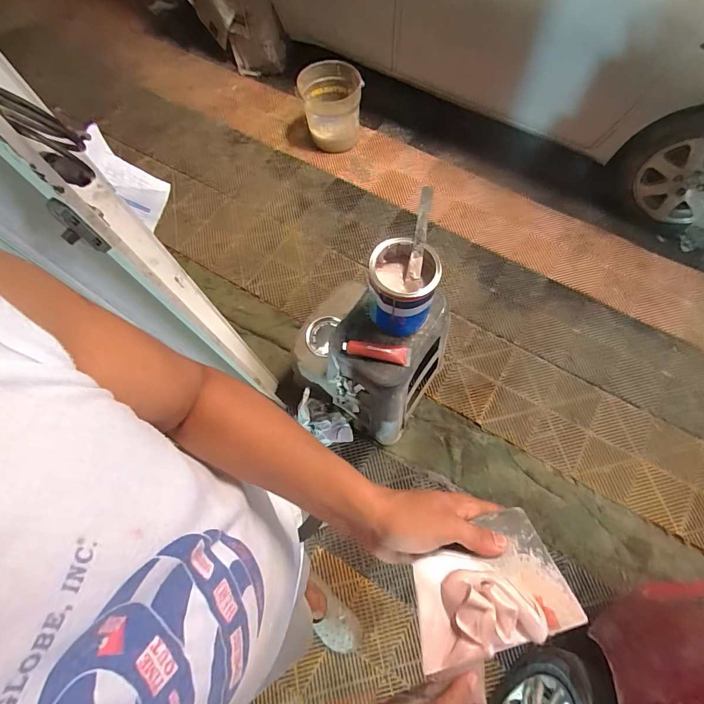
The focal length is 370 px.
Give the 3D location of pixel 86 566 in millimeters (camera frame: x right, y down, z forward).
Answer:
(-141, 115, 211)

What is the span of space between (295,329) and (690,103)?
1.780 meters

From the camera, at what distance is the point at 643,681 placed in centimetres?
71.8

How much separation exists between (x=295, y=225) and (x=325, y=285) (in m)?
0.370

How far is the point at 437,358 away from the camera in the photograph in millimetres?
1260

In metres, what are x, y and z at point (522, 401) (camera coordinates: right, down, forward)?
(0.708, 0.201, 1.481)

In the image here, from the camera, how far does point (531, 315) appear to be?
5.397 ft

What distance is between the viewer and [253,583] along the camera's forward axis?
0.363m

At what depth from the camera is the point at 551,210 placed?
1852mm

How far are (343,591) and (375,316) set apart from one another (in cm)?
94.7

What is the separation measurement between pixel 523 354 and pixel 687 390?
0.686m

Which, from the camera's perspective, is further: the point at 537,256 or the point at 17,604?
the point at 537,256

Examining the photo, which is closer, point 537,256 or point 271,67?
point 537,256

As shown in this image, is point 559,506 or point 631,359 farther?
point 631,359

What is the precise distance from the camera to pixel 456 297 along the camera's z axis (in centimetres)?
169.2

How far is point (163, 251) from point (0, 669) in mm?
651

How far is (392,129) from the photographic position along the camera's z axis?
1941 millimetres

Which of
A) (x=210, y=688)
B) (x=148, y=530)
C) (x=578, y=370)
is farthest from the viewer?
(x=578, y=370)

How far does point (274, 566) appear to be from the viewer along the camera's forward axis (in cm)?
41.0

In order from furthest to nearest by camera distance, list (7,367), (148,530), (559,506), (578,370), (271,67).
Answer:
(271,67), (578,370), (559,506), (148,530), (7,367)

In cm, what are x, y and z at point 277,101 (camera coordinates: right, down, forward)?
(-40.5, -139.9, 211.8)

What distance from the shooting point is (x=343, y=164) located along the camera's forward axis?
204.6cm

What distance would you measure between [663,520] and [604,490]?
202mm
